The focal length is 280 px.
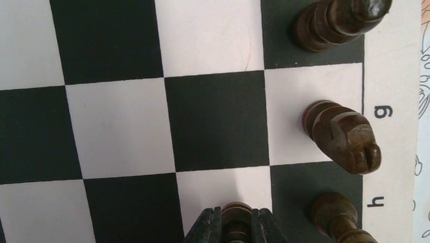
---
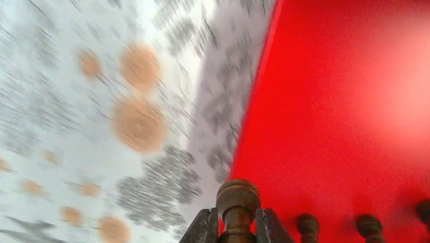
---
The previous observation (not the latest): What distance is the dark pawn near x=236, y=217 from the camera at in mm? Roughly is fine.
The distance between the lens and the dark pawn near x=236, y=217 is 97 millimeters.
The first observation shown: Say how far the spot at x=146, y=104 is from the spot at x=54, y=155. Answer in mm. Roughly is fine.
The vector from the spot at x=146, y=104 to the spot at x=54, y=155 has a length of 42 millimeters.
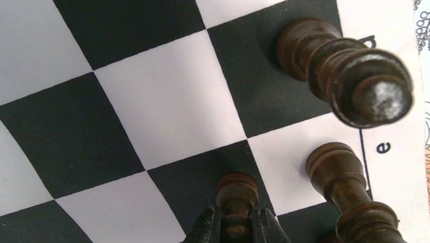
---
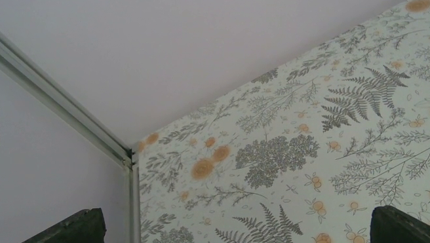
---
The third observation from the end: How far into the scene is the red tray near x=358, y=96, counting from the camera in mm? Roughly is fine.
From the lens, the red tray near x=358, y=96 is about 163 millimeters away.
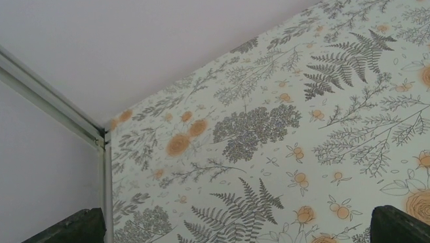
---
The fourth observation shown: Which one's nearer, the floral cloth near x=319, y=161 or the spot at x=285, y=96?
Weighing the floral cloth near x=319, y=161 against the spot at x=285, y=96 for camera distance, the nearer is the floral cloth near x=319, y=161.
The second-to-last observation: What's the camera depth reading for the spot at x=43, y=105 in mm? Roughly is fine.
Measured from the camera, the spot at x=43, y=105 is 490 millimeters away.
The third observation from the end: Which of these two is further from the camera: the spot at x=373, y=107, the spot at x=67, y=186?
From the camera's viewpoint, the farther of the spot at x=373, y=107 and the spot at x=67, y=186 is the spot at x=67, y=186.
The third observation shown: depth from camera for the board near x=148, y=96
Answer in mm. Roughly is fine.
The board near x=148, y=96 has a depth from the camera of 91 millimeters.
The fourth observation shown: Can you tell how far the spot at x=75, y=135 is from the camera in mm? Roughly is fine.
The spot at x=75, y=135 lies at roughly 529 millimeters from the camera.
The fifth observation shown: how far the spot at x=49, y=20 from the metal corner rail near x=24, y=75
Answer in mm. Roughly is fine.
Straight-line distance, the spot at x=49, y=20 to the metal corner rail near x=24, y=75: 101 millimeters.
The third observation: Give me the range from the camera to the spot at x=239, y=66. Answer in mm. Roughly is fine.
The photo places the spot at x=239, y=66 at a depth of 86 millimeters.
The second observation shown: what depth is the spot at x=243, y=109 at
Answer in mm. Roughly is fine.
In camera coordinates, the spot at x=243, y=109 has a depth of 186 millimeters.
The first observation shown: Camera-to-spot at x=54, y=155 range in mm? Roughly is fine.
Judging by eye, the spot at x=54, y=155 is 114 millimeters from the camera.
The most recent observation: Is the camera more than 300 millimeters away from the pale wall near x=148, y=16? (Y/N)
Y
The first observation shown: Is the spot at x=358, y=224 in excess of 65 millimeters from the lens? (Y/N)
Y
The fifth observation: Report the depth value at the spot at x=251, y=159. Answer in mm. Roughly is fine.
The spot at x=251, y=159 is at a depth of 373 millimeters.
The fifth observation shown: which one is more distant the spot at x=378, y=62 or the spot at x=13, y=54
Between the spot at x=378, y=62 and the spot at x=13, y=54, the greater distance from the camera belongs to the spot at x=13, y=54.
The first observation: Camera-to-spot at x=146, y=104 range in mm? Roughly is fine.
Looking through the camera, the spot at x=146, y=104 is about 108 millimeters away.
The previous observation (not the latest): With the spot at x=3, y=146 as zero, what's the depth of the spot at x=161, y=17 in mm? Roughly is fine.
With the spot at x=3, y=146 set to zero depth, the spot at x=161, y=17 sits at 93 millimeters.
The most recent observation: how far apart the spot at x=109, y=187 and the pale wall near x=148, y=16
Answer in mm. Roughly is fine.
From the spot at x=109, y=187 to the pale wall near x=148, y=16 it is 287 millimeters.
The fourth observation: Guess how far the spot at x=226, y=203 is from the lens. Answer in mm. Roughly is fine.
The estimated depth of the spot at x=226, y=203 from the camera is 413 millimeters.
